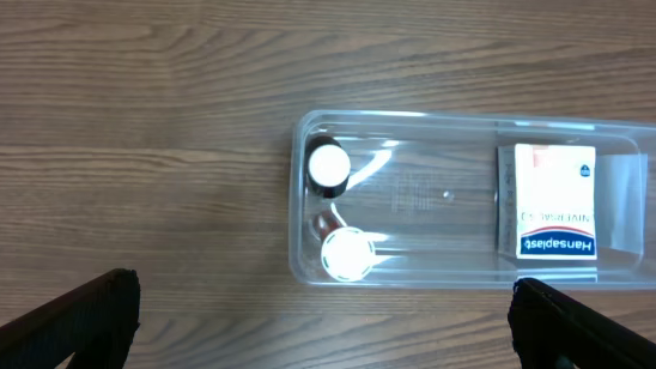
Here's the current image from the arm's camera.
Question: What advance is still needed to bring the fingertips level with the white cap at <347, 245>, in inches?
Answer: 4.8 in

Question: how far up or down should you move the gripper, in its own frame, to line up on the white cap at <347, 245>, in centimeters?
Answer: 8.5 cm down

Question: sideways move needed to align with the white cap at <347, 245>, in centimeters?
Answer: 1.5 cm right

